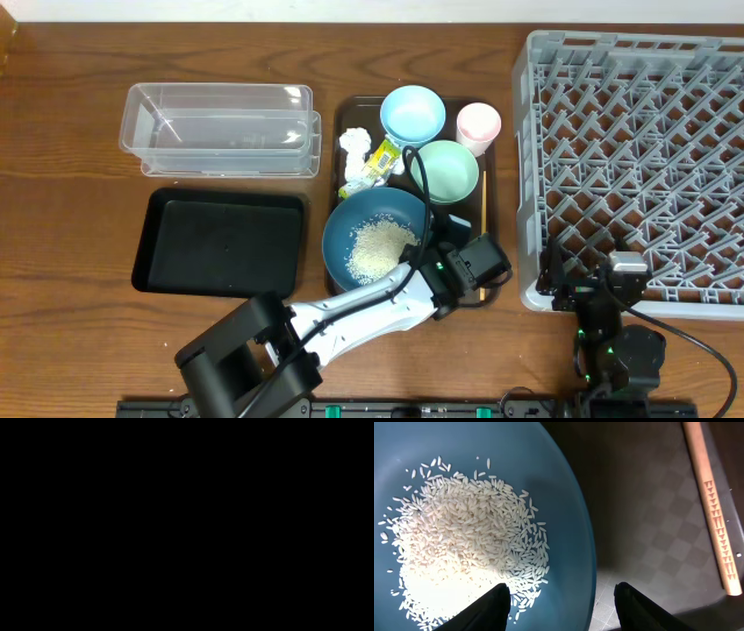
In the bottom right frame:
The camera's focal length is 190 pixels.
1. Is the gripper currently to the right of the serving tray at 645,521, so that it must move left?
no
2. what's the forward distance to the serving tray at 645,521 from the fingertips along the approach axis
approximately 43 mm
